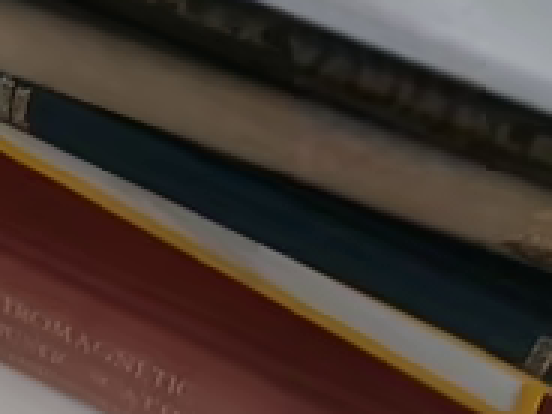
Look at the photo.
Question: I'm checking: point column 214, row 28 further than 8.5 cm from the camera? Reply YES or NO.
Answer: YES.

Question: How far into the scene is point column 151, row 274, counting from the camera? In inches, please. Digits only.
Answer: 9.1

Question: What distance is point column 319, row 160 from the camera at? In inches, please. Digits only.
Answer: 7.7

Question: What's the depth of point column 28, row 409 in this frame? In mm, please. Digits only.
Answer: 251

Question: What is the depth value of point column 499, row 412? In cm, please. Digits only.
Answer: 21.4

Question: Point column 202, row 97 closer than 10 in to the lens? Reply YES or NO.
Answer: YES.

